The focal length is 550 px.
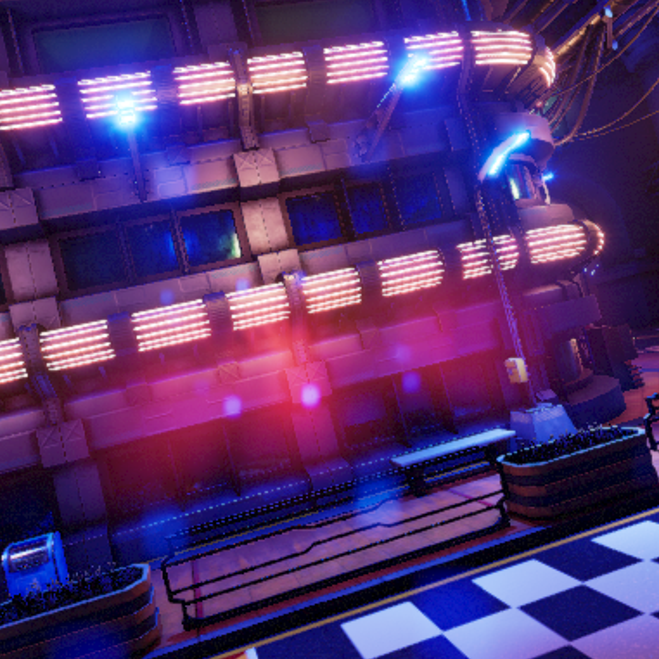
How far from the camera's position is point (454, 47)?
1255cm

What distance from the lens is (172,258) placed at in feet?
39.0

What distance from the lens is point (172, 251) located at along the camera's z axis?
1191cm

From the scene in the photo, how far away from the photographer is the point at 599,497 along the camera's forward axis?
8540 mm

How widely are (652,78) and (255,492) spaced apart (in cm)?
4463

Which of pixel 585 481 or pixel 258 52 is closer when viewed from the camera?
pixel 585 481

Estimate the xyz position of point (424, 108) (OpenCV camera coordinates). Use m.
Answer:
(2.14, -5.16, 13.26)

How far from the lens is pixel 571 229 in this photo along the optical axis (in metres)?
13.2

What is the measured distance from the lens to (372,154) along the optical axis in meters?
12.4

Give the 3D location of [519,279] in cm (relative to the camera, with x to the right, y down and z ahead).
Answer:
(416, -112, 1287)

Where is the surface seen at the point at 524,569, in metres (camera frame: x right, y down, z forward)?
(2.48, 3.11, 7.44)

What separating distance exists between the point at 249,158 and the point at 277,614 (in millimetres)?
8766

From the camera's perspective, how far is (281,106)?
1202 cm

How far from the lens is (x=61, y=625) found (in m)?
6.40

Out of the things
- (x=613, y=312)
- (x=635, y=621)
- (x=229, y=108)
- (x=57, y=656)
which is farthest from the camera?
(x=613, y=312)

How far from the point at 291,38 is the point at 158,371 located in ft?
27.8

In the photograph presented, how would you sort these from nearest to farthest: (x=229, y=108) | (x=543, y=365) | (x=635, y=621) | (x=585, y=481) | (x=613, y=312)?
1. (x=635, y=621)
2. (x=585, y=481)
3. (x=229, y=108)
4. (x=543, y=365)
5. (x=613, y=312)

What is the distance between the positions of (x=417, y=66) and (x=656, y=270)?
37585 mm

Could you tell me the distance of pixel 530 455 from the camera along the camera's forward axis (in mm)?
8997

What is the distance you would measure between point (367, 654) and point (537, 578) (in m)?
2.42

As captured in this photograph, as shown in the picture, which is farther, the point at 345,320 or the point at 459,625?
the point at 345,320

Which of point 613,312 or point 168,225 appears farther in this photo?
point 613,312

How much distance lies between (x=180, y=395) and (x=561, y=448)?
6884mm
